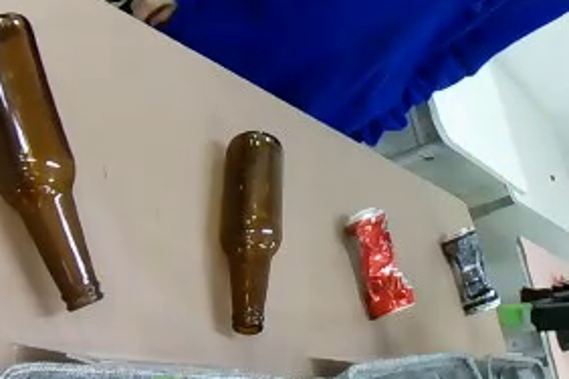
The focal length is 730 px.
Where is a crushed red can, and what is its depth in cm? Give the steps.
Location: (384, 287)
Edges: (360, 213), (393, 310)
Apparent span = √((393 - 360)² + (310 - 213)²) = 102 px
Real span ≈ 11.9 cm
Distance = focal length · real span / apparent span = 730 · 11.9 / 102 = 85.2 cm
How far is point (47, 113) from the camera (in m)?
0.434
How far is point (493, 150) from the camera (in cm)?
173.0
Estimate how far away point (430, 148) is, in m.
1.485
